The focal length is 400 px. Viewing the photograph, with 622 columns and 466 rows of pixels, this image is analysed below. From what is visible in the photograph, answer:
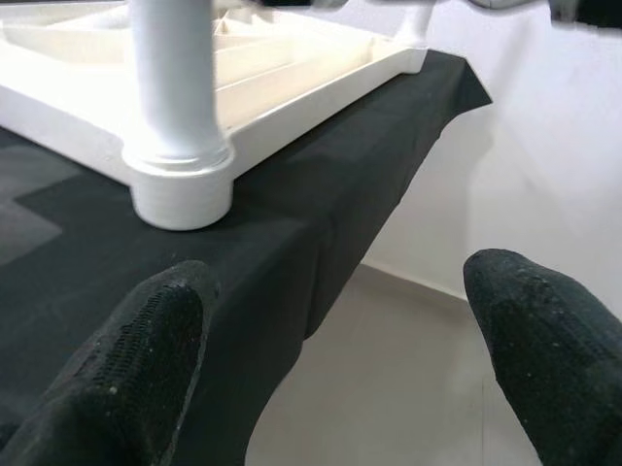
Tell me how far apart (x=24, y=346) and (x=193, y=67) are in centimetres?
14.4

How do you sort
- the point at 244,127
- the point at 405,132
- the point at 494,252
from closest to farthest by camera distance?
the point at 494,252 < the point at 244,127 < the point at 405,132

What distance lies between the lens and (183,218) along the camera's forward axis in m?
0.225

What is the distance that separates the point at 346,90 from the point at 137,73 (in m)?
0.270

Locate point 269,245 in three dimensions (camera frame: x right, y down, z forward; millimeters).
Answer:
(-27, 8, 236)

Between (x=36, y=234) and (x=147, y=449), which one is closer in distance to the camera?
(x=147, y=449)

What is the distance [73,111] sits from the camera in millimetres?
249

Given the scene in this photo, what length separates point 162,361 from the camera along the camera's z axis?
0.069 m

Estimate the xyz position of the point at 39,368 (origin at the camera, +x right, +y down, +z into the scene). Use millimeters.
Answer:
(-108, 54, 155)

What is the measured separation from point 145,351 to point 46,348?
0.425ft

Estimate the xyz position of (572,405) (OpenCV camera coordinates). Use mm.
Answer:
(41, 28, 63)

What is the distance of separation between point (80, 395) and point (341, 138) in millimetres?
342

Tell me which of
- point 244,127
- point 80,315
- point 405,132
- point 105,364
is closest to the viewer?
point 105,364

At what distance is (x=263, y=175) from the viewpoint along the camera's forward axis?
29.5 centimetres

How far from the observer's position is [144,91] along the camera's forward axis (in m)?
0.194

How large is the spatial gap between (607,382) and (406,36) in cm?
63.7

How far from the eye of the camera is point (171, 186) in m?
0.211

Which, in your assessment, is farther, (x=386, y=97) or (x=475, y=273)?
(x=386, y=97)

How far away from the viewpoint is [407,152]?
0.468 meters

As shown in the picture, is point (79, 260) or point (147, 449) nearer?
point (147, 449)

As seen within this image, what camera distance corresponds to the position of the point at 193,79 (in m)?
0.195

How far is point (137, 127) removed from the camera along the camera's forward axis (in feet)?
0.679
